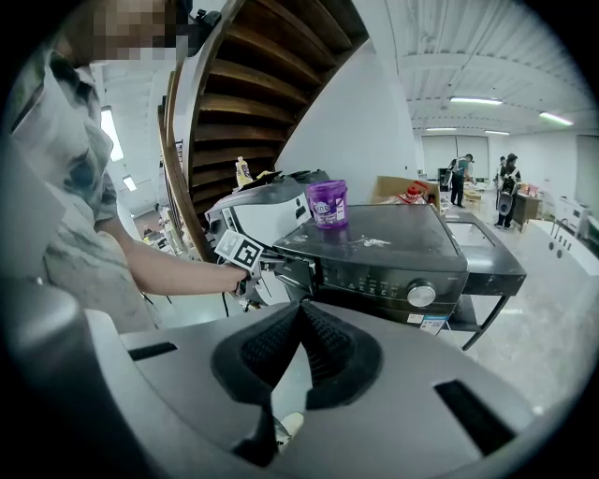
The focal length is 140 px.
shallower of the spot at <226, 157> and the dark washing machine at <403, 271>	the dark washing machine at <403, 271>
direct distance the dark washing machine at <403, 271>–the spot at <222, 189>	2.10 m
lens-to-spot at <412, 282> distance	0.27 m
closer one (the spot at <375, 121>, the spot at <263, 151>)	the spot at <375, 121>
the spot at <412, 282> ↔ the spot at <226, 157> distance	1.88 m
